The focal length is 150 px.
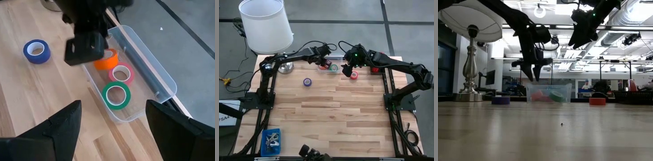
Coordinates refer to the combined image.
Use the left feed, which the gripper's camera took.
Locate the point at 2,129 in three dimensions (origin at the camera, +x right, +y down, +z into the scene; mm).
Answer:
(-220, 103, 293)

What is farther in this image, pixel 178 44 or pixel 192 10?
pixel 192 10

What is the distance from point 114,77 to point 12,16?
1.211 feet

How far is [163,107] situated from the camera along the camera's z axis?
0.301ft

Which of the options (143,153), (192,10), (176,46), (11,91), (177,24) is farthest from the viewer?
(192,10)

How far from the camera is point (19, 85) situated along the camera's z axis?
33.7 cm

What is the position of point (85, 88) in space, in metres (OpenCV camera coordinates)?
(-0.054, 0.020, 0.350)

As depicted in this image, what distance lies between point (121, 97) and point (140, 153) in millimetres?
123

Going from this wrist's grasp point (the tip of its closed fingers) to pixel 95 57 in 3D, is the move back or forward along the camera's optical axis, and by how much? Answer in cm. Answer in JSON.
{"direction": "forward", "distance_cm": 7.5}

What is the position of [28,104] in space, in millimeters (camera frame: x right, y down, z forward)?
(-180, 53, 321)

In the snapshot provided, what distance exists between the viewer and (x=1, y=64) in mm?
356

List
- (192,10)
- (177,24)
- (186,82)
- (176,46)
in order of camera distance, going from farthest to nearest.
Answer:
(192,10) → (177,24) → (176,46) → (186,82)

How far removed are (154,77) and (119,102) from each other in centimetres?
10.5

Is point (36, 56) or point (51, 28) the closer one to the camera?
point (36, 56)

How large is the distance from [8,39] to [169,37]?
1.596m

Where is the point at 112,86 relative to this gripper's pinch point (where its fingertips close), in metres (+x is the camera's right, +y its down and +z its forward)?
(0.004, -0.007, 0.198)

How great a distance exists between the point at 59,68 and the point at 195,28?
1869mm

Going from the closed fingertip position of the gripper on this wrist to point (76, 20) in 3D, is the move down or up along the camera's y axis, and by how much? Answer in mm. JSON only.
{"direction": "up", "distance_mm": 105}

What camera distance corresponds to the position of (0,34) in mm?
395

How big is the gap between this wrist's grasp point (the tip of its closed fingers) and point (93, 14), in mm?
148

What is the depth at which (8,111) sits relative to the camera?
1.012ft

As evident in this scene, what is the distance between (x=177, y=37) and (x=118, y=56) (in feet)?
4.910

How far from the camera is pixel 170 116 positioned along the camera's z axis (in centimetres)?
7.8

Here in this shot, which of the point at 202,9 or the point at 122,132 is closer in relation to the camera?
the point at 122,132

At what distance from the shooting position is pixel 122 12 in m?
1.725

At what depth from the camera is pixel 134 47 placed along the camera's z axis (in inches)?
14.20

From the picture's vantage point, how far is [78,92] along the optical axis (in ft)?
1.129
